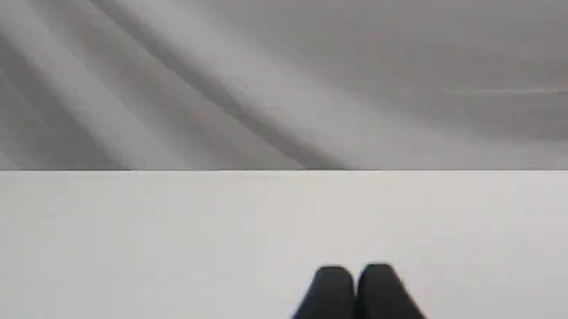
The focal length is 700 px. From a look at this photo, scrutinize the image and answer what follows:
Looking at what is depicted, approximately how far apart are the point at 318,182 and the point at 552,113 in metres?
0.738

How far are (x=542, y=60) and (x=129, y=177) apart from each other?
0.790 m

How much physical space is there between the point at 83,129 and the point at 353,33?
48.4cm

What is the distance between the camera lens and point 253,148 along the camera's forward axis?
49.83 inches

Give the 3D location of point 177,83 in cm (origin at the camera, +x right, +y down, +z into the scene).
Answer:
(-17.8, -12.9, 120.3)

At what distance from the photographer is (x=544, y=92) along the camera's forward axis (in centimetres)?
123.5

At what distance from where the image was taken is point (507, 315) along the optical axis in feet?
1.588

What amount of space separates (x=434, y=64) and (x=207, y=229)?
27.29 inches

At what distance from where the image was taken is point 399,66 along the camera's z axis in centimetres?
118.9

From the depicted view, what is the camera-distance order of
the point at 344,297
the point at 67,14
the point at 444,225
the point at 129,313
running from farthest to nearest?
the point at 67,14
the point at 444,225
the point at 129,313
the point at 344,297

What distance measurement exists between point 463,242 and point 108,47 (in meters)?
0.774

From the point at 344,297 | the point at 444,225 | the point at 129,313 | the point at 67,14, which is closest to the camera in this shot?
the point at 344,297

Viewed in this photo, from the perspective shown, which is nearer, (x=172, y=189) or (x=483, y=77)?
(x=172, y=189)

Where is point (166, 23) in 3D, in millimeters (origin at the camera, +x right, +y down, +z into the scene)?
(-187, -220, 1150)

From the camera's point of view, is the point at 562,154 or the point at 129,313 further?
the point at 562,154

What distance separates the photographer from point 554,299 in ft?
1.636

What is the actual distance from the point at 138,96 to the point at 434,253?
0.766 meters

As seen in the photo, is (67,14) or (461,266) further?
(67,14)

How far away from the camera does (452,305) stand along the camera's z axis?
1.636 feet

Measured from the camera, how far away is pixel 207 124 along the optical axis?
1.243 m

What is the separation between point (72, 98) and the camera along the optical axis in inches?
47.46

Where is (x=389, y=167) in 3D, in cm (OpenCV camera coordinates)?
(19.6, 1.5, 129.2)

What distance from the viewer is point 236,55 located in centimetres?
117.6
